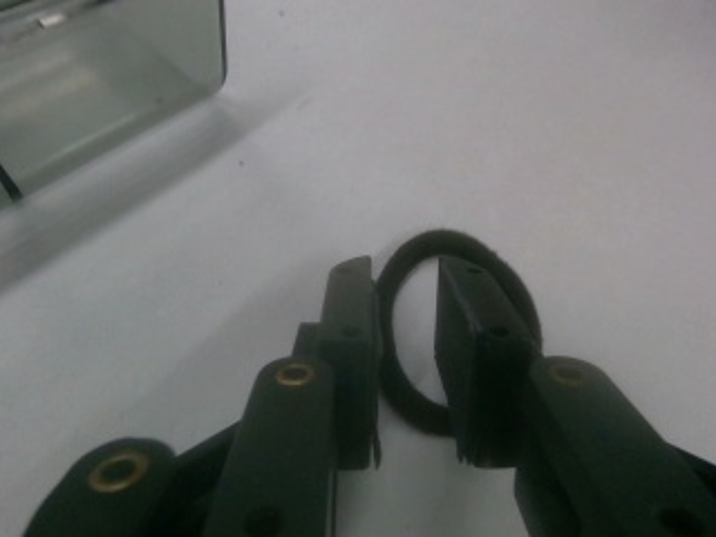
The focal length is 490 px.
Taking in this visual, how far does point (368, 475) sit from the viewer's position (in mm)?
102

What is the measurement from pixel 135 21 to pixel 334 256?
0.104 meters

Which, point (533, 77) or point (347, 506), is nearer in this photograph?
point (347, 506)

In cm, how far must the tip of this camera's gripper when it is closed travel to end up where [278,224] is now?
3.9

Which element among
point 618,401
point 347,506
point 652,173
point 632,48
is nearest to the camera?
point 618,401

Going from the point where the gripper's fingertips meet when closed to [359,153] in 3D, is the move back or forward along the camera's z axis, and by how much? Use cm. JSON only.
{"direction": "forward", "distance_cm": 3.2}

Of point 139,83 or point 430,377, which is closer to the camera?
point 430,377

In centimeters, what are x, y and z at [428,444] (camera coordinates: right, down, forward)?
(1.6, 3.9, 10.7)

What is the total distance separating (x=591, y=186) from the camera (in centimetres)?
15.6

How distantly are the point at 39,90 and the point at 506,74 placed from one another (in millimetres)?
151

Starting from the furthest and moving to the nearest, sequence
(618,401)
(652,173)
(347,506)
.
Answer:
(652,173)
(347,506)
(618,401)

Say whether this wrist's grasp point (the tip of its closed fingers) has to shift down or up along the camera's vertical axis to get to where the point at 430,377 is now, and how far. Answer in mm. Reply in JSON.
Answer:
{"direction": "down", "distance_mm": 18}

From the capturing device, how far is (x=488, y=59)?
0.587ft

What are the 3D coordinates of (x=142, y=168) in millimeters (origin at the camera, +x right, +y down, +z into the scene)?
(-58, -27, 130)

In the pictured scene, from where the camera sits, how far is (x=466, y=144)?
0.155 metres

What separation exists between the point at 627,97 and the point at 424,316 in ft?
0.425

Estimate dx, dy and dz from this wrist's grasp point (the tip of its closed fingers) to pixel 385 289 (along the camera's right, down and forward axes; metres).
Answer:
(-0.003, -0.002, 0.010)

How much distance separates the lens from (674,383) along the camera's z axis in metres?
0.126

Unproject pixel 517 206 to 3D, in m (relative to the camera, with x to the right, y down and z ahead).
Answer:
(0.048, -0.019, 0.146)

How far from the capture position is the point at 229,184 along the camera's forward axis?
0.132 meters

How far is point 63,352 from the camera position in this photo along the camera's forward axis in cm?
10.4

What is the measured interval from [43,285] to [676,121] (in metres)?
0.212

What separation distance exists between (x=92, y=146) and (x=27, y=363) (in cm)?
6.0

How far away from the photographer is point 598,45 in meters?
0.196

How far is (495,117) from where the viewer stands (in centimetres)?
16.4

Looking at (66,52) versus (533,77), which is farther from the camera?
(533,77)

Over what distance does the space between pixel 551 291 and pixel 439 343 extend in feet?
0.160
